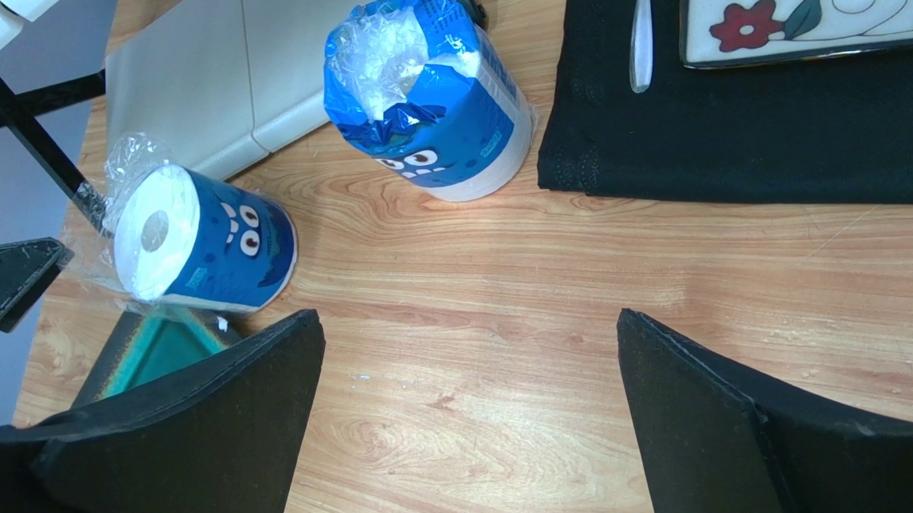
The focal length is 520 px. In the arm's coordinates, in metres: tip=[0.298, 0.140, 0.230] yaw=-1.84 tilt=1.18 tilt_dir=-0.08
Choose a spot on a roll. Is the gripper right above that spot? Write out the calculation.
Roll: pixel (204, 235)
Spot straight below the gripper: (609, 365)
Gap right in the picture ≈ -0.277 m
Gap up in the picture ≈ 0.099 m
Picture right, in the arm's axes = (cos(yaw), sin(yaw)) = (cos(-1.84), sin(-1.84)) = (-0.266, -0.964)
Picture up, in the arm's axes = (-sin(yaw), cos(yaw)) = (0.964, -0.266)
Move = gap right × picture right + gap up × picture up = -0.277 × (-0.266, -0.964) + 0.099 × (0.964, -0.266) = (0.169, 0.241) m
Target = tip + move = (0.298, 0.140) + (0.169, 0.241) = (0.467, 0.381) m
Distance to move = √(0.169² + 0.241²) = 0.294 m
Lined up (within 0.02 m)? 0.294 ≥ 0.02, so no
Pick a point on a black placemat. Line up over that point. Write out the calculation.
Black placemat: pixel (857, 128)
Spot straight below the gripper: (609, 365)
Gap right in the picture ≈ 0.152 m
Gap up in the picture ≈ 0.127 m
Picture right, in the arm's axes = (cos(yaw), sin(yaw)) = (cos(-1.84), sin(-1.84)) = (-0.266, -0.964)
Picture up, in the arm's axes = (-sin(yaw), cos(yaw)) = (0.964, -0.266)
Move = gap right × picture right + gap up × picture up = 0.152 × (-0.266, -0.964) + 0.127 × (0.964, -0.266) = (0.082, -0.180) m
Target = tip + move = (0.298, 0.140) + (0.082, -0.180) = (0.380, -0.040) m
Distance to move = √(0.082² + (-0.180)²) = 0.198 m
Lined up already (within 0.02 m)? 0.198 ≥ 0.02, so no
